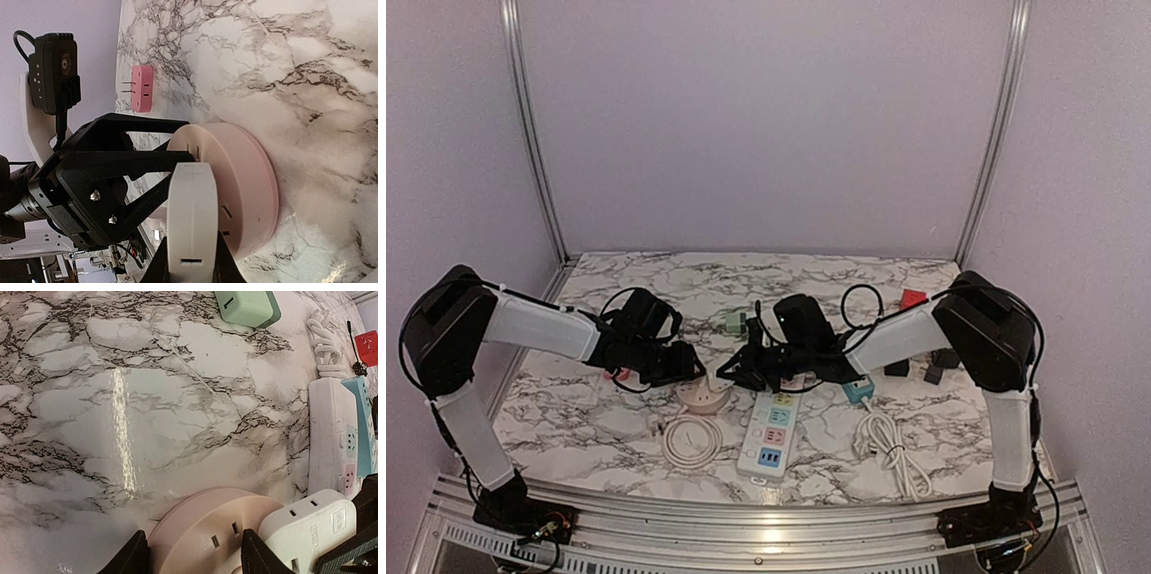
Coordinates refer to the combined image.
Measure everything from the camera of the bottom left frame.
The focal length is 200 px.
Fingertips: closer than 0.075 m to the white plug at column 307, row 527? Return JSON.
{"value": true}
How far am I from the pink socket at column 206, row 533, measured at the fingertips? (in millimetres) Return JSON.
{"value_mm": 12}
